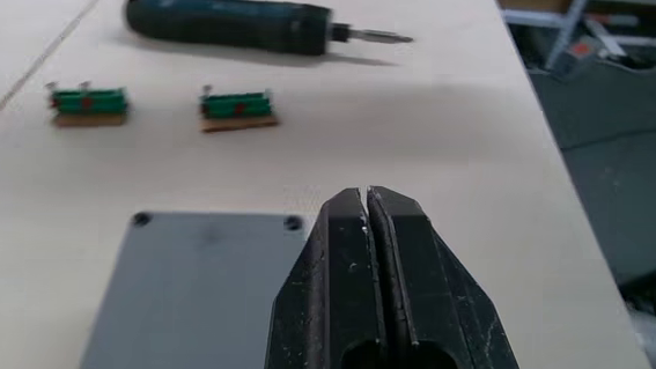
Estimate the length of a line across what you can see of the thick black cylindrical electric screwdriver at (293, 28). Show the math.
Real size: about 23.8 cm
Edge pixels: (125, 11), (411, 40)
Apparent size = sqrt((411 - 125)^2 + (40 - 11)^2) = 287 px
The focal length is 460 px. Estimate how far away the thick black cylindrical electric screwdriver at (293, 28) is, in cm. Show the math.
Depth = focal length * real size / apparent size = 460 * 23.8 / 287 = 38.1 cm
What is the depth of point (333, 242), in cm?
7.1
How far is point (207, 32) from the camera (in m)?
0.369
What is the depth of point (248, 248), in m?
0.175
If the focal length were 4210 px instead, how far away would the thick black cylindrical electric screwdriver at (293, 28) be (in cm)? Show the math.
Depth = focal length * real size / apparent size = 4210 * 23.8 / 287 = 349.1 cm
